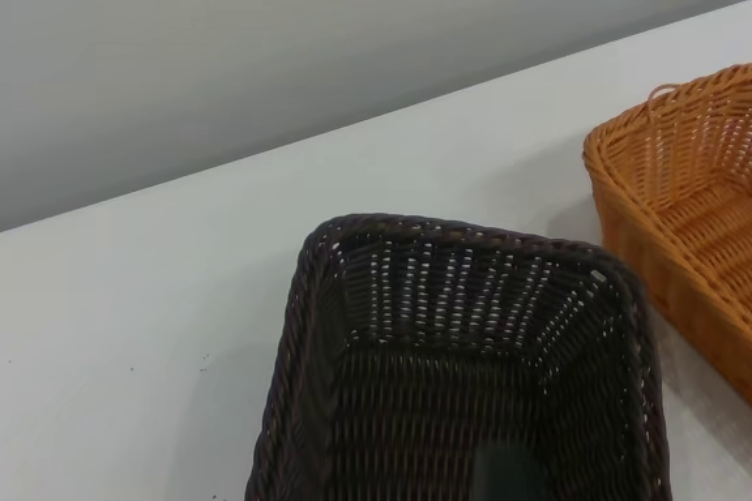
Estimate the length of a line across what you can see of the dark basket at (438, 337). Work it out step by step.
True size ~ 20.7 cm
Edge pixels: (264, 420), (662, 420)
Apparent size = 662 - 264 = 398 px
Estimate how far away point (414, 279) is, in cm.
51.0
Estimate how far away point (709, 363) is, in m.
0.560
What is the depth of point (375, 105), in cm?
80.5
